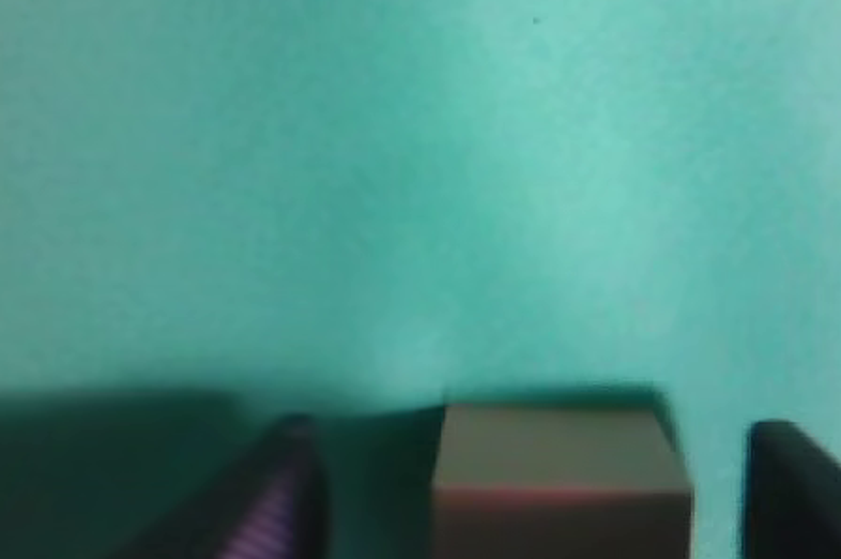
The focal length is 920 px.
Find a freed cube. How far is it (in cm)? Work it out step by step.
Position in the image: (560, 503)
Edges: (434, 548), (689, 548)
Span in the image = 689 - 434 = 255 px
Real span ≈ 2.9 cm
Depth = focal length × real span / span in the image = 920 × 2.9 / 255 = 10.5 cm
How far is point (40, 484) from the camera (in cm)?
13.4
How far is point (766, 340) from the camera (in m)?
0.136
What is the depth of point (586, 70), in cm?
13.2
